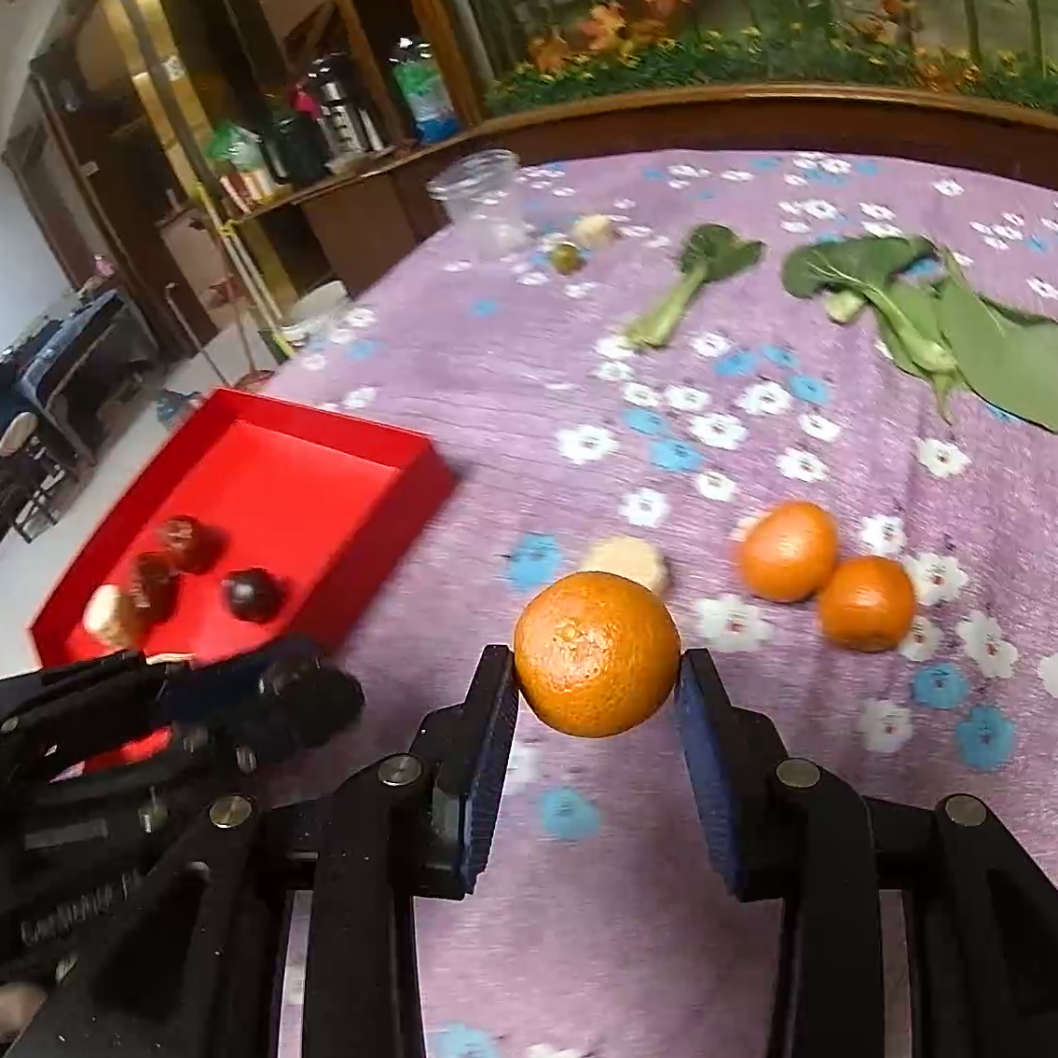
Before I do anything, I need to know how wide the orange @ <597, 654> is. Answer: Around 3.4 centimetres.
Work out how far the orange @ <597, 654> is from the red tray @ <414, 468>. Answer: Around 17.3 centimetres.
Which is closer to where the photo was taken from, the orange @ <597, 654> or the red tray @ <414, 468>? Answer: The orange.
